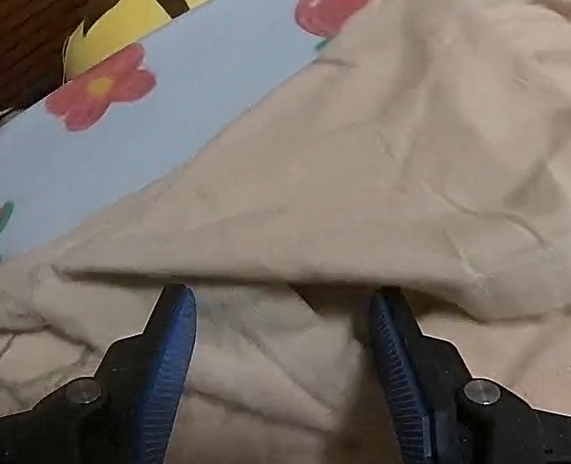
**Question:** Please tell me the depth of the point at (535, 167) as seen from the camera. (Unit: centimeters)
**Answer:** It's 12.5 centimeters away.

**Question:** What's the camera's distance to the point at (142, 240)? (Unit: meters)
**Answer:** Somewhere near 0.130 meters.

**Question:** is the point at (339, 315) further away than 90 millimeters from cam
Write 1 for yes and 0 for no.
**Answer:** 1

